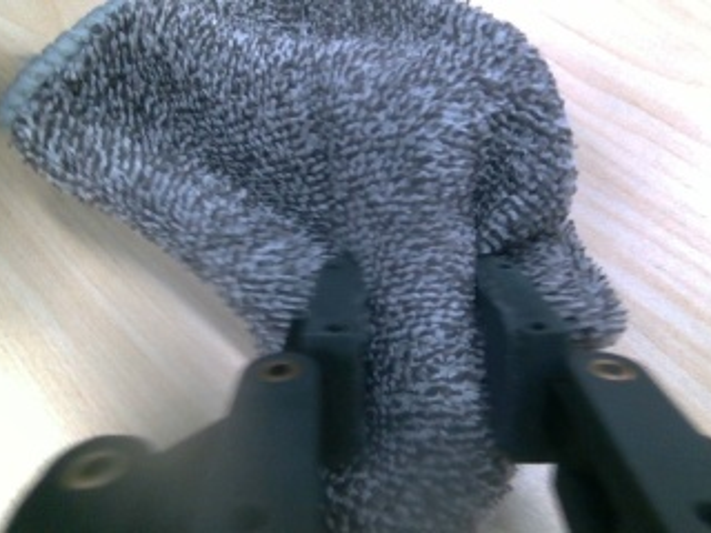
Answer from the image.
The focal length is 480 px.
What distance is the spot at (487,189) from the camera at? Measure in mm.
Around 96 mm.

Estimate how far from the lens the spot at (185,94) is. Measure in mm.
Around 106 mm.

Is the spot at (92,245) out past 80 mm from the camera? (Y/N)
Y.

Depth estimate for the spot at (261,294), please. Measure in mm.
Around 95 mm.

What depth would a depth sensor at the camera report for the spot at (601,58)? Measure in mm.
Around 145 mm.

Pick the nearer of the spot at (663,292) and the spot at (609,87).
The spot at (663,292).

